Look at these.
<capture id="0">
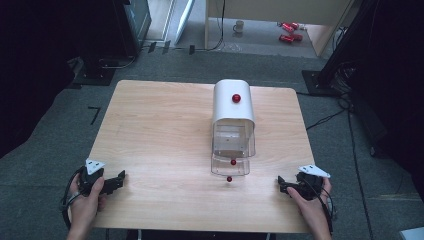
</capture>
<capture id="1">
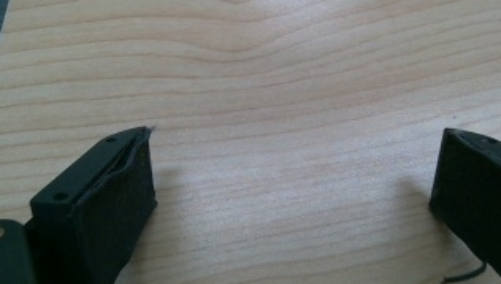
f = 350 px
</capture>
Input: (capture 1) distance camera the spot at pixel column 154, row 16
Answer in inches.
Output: 5.4 inches.
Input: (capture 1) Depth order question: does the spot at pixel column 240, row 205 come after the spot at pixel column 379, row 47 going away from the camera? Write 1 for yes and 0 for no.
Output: 0
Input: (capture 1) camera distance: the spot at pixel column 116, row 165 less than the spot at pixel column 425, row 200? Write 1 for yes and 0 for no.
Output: 1
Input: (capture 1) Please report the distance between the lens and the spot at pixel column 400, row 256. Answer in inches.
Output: 3.7 inches.
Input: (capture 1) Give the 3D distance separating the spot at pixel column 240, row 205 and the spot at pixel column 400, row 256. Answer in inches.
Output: 1.9 inches.
